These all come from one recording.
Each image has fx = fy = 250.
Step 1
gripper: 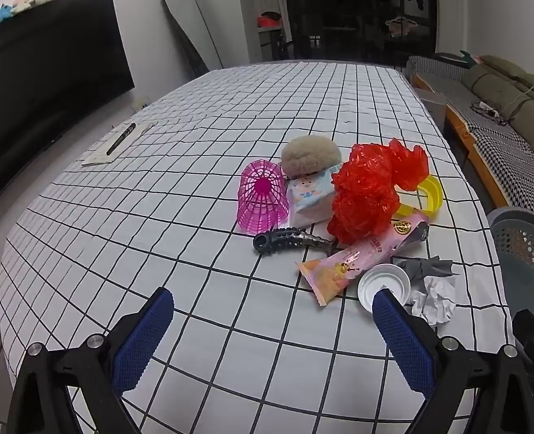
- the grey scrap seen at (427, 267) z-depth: 16.6 centimeters
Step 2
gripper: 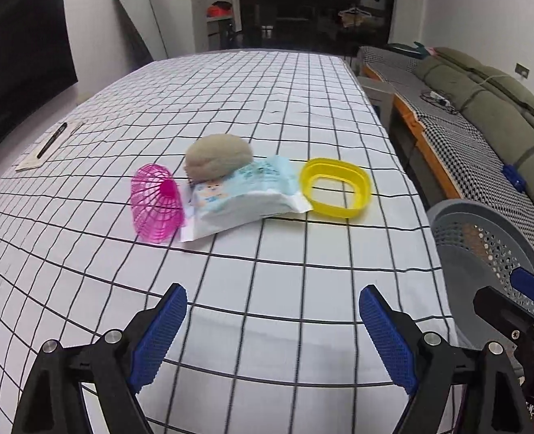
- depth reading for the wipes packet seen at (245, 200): 20.0 centimeters
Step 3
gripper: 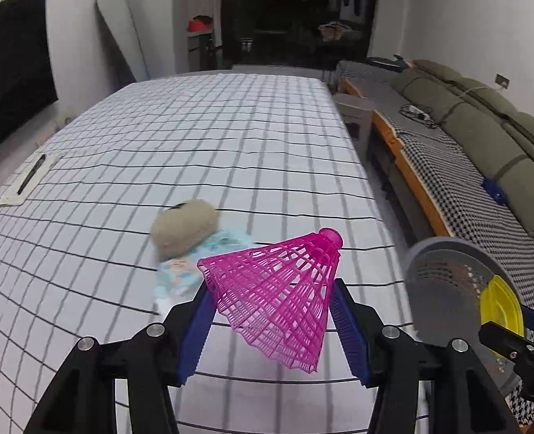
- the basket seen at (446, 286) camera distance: 34.9 centimeters
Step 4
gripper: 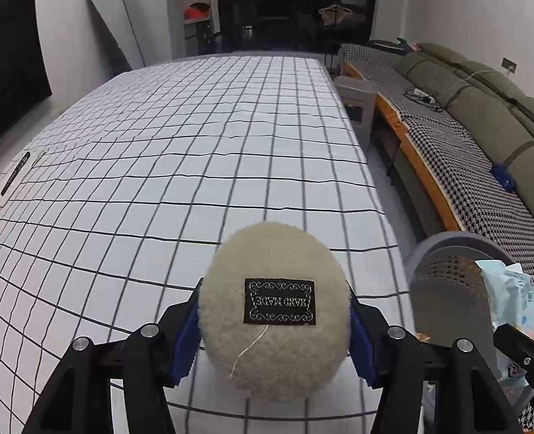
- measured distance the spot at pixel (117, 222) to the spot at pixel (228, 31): 371.0 centimeters
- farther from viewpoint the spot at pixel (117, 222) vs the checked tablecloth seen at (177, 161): the checked tablecloth seen at (177, 161)
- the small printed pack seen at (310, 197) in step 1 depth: 22.8 centimeters
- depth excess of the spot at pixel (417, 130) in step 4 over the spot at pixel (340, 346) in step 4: 94.3 centimeters
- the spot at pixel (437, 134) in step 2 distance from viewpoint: 97.7 centimeters
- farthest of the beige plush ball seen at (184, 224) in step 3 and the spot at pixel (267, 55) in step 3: the spot at pixel (267, 55) in step 3
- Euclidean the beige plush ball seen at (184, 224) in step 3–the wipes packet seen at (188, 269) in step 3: 4.1 centimeters
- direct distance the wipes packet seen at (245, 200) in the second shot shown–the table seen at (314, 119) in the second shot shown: 23.7 centimeters
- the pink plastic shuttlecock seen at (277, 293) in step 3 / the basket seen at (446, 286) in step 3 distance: 40.7 centimeters
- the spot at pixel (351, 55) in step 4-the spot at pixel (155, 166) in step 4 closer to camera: the spot at pixel (155, 166) in step 4
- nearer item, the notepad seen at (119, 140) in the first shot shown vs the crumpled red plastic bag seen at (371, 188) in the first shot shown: the crumpled red plastic bag
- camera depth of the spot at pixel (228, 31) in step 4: 279.9 centimeters
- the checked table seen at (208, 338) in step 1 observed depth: 17.0 centimeters
